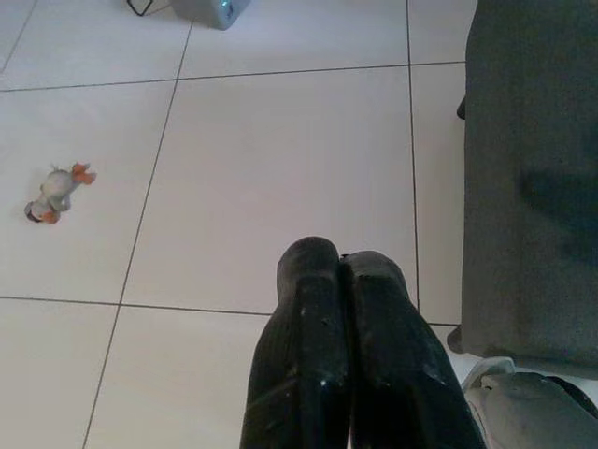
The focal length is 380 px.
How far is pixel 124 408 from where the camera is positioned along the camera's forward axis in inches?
27.50

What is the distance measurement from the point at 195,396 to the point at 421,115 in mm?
715

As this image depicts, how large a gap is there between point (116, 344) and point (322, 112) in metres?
0.643

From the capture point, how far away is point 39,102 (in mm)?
999

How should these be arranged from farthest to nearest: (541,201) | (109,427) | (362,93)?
(362,93)
(109,427)
(541,201)

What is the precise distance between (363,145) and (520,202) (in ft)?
1.635

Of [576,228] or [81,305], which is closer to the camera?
[576,228]

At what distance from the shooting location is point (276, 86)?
89.0 cm

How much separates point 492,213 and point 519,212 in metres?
0.042

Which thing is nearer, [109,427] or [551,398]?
[551,398]

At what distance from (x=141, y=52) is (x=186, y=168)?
0.399 meters

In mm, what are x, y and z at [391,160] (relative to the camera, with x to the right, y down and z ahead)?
(192, -133, 787)

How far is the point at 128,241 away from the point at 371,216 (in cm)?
51.6

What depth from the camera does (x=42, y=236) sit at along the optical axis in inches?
33.59

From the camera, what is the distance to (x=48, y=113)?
98.0 centimetres

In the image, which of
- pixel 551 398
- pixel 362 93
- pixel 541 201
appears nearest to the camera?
pixel 551 398

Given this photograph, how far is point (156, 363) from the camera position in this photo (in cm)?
71.4

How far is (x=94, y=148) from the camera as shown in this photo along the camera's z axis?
91.4 cm

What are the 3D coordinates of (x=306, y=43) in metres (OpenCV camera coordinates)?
(0.016, -0.441, 0.920)

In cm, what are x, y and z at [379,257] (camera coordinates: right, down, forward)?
(1.8, 0.8, 8.7)

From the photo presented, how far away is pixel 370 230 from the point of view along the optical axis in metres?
0.741

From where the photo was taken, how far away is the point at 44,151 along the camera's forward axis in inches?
36.90

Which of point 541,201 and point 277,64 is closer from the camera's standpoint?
point 541,201
